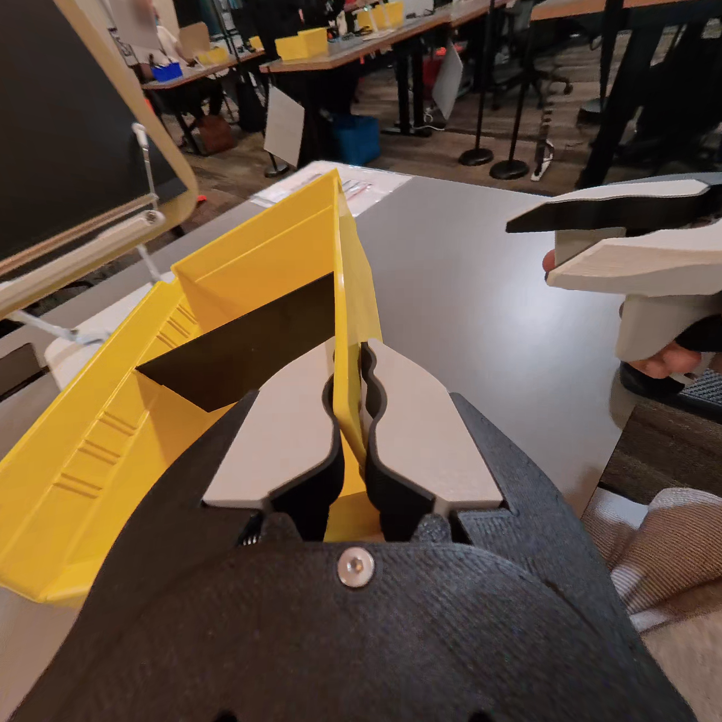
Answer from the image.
deeper of pixel (x=83, y=43) and pixel (x=499, y=76) = pixel (x=499, y=76)
deeper of pixel (x=711, y=25) and pixel (x=585, y=102) = pixel (x=585, y=102)
deeper of pixel (x=601, y=367) and pixel (x=353, y=69) = pixel (x=353, y=69)
camera depth of pixel (x=188, y=649) (cm) = 4
point-to-point distance pixel (x=601, y=367)–pixel (x=499, y=76) (cm) = 426
